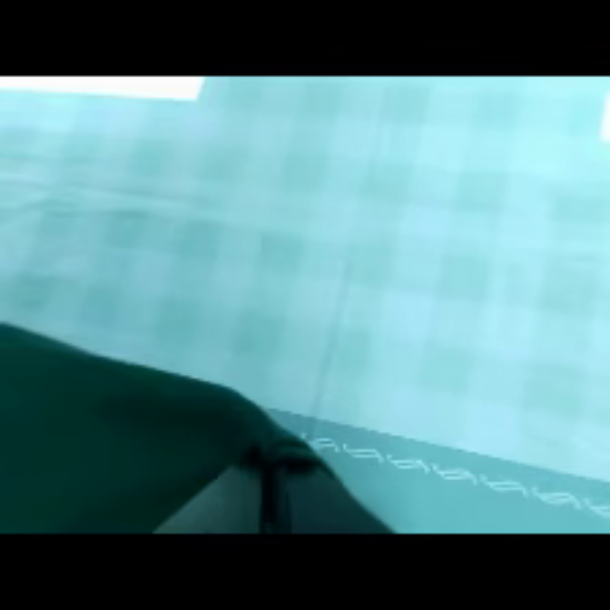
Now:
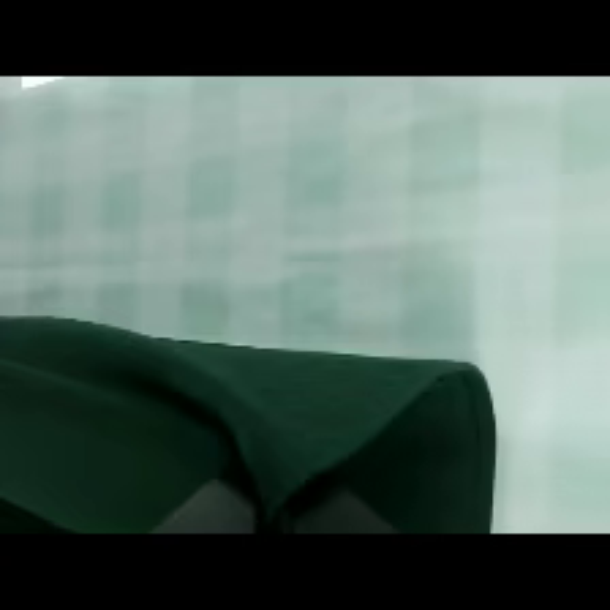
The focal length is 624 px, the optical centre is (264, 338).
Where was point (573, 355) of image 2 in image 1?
[554, 306]
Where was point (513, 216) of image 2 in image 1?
[529, 216]
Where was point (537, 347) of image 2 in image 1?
[532, 298]
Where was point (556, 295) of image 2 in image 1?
[549, 268]
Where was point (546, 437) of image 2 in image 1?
[529, 354]
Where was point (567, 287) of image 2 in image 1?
[557, 264]
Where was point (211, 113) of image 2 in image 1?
[324, 103]
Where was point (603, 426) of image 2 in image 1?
[566, 351]
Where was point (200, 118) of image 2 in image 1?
[314, 104]
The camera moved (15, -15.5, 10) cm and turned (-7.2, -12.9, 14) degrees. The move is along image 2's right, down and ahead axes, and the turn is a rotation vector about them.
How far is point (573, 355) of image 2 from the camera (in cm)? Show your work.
Match in image 1: (554, 306)
Lens distortion: small
Without the rotation = (554, 306) rotated by (7.2, 12.9, -14) degrees = (726, 115)
Shift in y = 115 - 355 = -240 px
Pixels from centre = 115 - 338 = -223 px
Depth = (focal length · move down - pixels from centre · move ahead) / shift = (624 · (-15.5) - (-223) · 10) / (-240) = (-9672 - (-2230)) / (-240) = -7442 / (-240) = 31.0 cm
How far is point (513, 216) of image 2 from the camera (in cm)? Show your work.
Match in image 1: (529, 216)
Lens distortion: small
Without the rotation = (529, 216) rotated by (7.2, 12.9, -14) degrees = (674, 19)
Shift in y = 19 - 216 = -197 px
Pixels from centre = 19 - 338 = -319 px
Depth = (focal length · move down - pixels from centre · move ahead) / shift = (624 · (-15.5) - (-319) · 10) / (-197) = (-9672 - (-3190)) / (-197) = -6482 / (-197) = 32.9 cm
